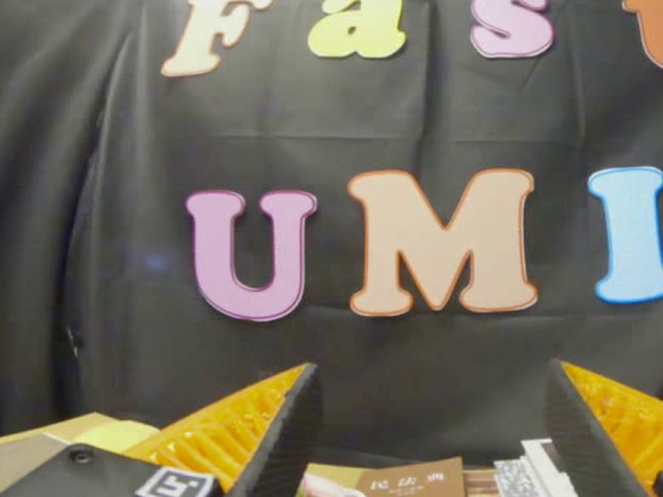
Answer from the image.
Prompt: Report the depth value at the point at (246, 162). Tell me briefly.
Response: Its depth is about 1067 millimeters.

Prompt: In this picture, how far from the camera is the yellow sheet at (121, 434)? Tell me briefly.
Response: 650 millimeters, roughly.

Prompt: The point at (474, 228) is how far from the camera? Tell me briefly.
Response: 898 millimeters.

